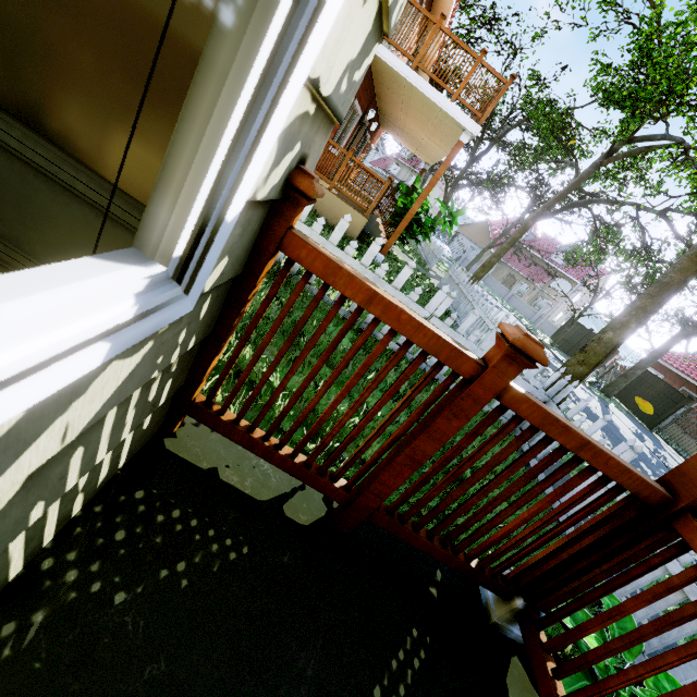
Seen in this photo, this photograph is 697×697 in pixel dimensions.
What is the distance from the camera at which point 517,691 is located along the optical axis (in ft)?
4.59

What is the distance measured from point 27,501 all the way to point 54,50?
1.22 m

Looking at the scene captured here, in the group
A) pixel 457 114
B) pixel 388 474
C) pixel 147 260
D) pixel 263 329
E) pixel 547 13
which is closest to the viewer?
pixel 147 260

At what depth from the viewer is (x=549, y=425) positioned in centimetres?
119

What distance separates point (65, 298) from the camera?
471mm

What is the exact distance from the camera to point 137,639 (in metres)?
0.88

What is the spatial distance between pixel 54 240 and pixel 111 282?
983mm

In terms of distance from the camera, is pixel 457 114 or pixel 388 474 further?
pixel 457 114

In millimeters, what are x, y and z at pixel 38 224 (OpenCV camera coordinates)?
(-1076, -429, 1210)

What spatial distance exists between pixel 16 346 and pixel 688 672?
12.5 feet

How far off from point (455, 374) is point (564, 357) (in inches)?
1095

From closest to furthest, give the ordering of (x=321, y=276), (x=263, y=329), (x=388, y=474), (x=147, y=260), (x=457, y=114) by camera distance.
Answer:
(x=147, y=260) < (x=321, y=276) < (x=388, y=474) < (x=263, y=329) < (x=457, y=114)

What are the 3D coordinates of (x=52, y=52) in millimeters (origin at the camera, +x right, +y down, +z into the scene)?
(-857, -857, 1010)

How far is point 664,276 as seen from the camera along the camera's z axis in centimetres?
722

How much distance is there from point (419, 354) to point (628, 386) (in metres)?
26.8

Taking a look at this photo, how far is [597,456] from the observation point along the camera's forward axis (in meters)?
1.22

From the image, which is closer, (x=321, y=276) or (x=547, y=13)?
(x=321, y=276)

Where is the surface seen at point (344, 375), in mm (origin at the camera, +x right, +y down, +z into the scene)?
(-35, 245, 3195)

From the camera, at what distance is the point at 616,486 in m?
1.31

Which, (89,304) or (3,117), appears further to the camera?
(3,117)

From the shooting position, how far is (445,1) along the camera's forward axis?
10023 mm

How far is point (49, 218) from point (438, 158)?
14.9m

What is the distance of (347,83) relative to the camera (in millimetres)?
910
